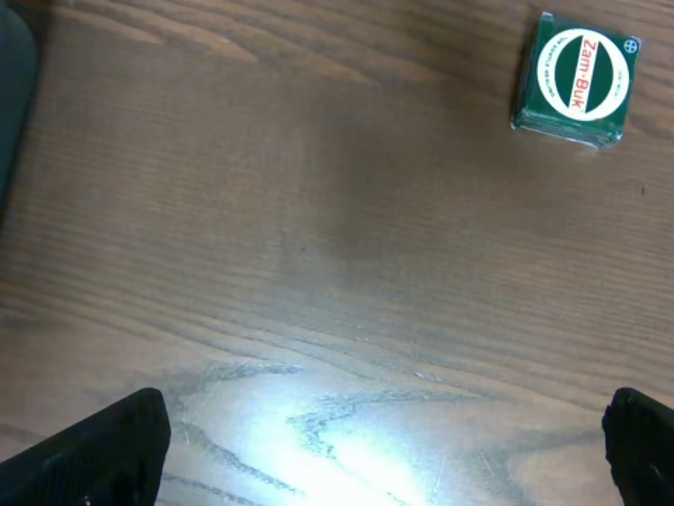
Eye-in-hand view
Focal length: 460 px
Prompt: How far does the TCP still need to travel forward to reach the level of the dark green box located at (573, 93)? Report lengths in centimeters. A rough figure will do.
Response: 21

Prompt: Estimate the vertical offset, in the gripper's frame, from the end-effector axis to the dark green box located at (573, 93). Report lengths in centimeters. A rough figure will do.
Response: up: 4

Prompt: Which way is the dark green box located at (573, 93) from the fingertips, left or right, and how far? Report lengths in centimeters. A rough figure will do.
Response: right: 11

